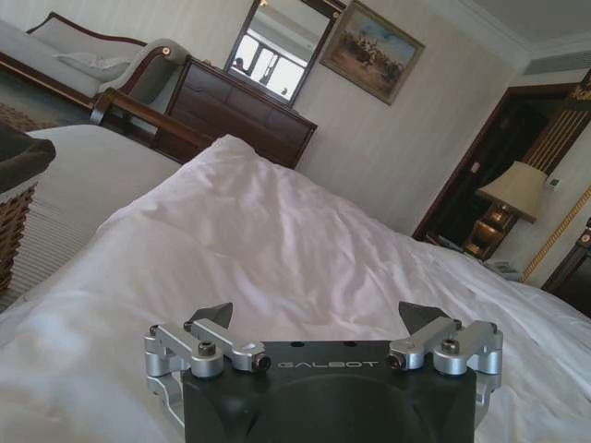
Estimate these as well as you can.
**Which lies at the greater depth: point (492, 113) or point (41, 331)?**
Point (492, 113).

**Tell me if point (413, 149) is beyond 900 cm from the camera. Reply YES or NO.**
NO.

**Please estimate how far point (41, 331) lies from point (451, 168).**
About 400 cm.

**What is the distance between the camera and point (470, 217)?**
About 369 cm.

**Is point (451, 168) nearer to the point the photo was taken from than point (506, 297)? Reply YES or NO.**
NO.

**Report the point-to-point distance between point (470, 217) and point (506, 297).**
About 269 cm.

